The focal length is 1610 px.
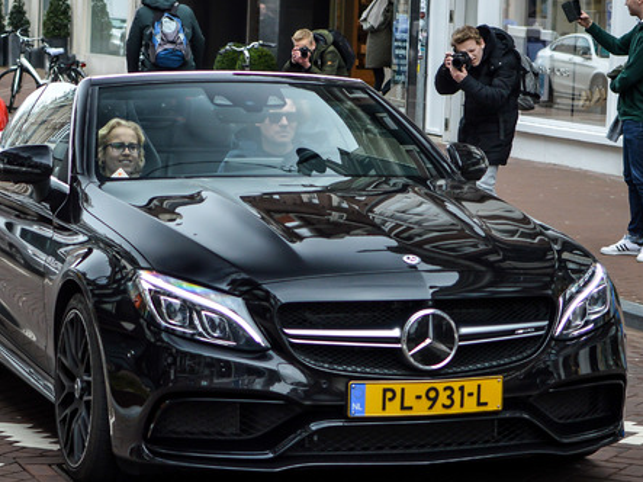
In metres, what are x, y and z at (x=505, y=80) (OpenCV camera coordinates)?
(1.20, -1.04, 10.48)

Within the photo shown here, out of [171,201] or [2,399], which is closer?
[171,201]

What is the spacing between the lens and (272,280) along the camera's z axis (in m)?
4.82

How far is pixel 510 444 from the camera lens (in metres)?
5.07

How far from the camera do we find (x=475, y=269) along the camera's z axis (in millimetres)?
5032

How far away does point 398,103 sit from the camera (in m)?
24.3

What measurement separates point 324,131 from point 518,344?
1.62 m

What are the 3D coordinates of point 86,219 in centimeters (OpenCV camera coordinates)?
(-81, -7, 556)

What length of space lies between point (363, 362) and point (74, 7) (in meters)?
36.2

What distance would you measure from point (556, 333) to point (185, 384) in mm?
1189

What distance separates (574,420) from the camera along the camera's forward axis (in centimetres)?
523

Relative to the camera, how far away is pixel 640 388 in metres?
7.40

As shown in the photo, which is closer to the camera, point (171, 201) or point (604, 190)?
point (171, 201)

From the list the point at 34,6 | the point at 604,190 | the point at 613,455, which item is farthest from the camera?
the point at 34,6

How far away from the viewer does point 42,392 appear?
5.80 m

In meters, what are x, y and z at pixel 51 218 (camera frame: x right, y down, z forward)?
(-0.98, -0.08, 5.83)

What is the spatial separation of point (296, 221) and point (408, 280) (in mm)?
557

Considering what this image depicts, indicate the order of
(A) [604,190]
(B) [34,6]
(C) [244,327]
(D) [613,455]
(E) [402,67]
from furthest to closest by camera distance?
(B) [34,6] > (E) [402,67] > (A) [604,190] > (D) [613,455] > (C) [244,327]

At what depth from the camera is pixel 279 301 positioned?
477 cm

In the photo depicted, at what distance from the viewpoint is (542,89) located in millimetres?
19682

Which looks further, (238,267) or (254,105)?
(254,105)

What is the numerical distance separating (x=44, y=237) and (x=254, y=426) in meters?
1.38

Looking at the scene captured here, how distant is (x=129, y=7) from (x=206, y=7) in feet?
10.0
